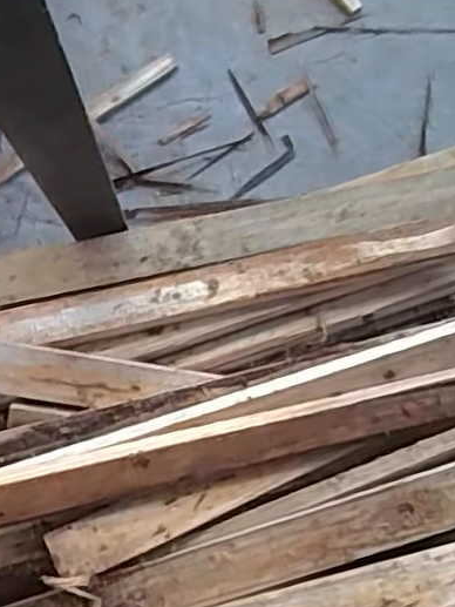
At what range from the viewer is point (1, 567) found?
57.1 centimetres

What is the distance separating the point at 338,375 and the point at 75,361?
209 millimetres

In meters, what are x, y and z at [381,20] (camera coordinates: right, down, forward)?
(0.358, -0.658, 1.734)

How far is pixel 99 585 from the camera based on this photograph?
55.8 cm

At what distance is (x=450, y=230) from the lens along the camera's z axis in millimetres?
643

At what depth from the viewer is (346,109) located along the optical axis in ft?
5.53

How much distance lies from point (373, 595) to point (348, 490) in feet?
0.24

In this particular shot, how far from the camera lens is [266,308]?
0.64 m

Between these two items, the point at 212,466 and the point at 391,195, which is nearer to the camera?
the point at 212,466

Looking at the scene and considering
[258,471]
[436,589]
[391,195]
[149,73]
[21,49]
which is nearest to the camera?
[21,49]

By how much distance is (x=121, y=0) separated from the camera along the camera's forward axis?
5.674 ft

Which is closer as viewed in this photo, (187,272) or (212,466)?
(212,466)

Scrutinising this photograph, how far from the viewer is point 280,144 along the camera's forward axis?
1.68 metres

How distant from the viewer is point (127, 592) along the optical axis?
562 millimetres

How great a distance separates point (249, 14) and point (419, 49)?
1.311ft

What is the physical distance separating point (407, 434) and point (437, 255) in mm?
153

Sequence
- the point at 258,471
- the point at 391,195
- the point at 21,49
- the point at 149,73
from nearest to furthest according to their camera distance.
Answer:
1. the point at 21,49
2. the point at 258,471
3. the point at 391,195
4. the point at 149,73

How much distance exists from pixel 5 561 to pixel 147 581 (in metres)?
0.11

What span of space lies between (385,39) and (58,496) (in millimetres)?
1476

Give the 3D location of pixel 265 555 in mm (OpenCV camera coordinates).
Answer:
(27, 184, 557)

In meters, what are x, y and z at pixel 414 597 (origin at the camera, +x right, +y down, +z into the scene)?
(0.130, 0.204, 0.539)

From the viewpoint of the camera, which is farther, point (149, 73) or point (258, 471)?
point (149, 73)

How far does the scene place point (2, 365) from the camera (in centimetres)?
58.6
